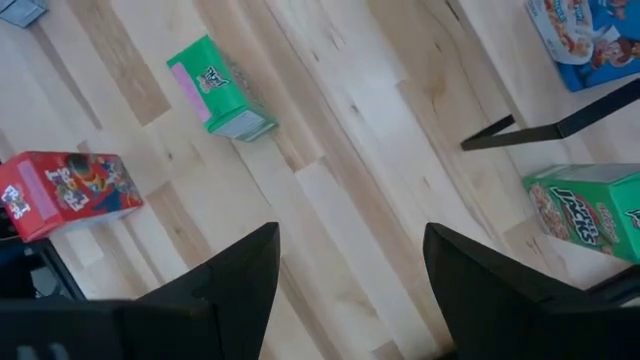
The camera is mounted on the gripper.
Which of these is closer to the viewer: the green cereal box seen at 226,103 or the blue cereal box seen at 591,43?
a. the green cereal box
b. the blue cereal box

b.

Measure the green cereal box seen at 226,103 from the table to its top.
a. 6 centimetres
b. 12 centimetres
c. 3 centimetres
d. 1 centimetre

b.

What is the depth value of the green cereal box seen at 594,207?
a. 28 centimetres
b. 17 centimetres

a.

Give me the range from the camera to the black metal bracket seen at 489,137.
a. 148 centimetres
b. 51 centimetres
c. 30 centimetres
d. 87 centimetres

c.

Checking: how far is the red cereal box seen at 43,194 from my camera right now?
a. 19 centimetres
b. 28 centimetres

b.

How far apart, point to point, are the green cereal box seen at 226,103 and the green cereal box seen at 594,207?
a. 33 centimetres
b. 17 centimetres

a.

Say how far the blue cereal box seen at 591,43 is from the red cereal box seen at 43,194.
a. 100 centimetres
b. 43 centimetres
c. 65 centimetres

b.

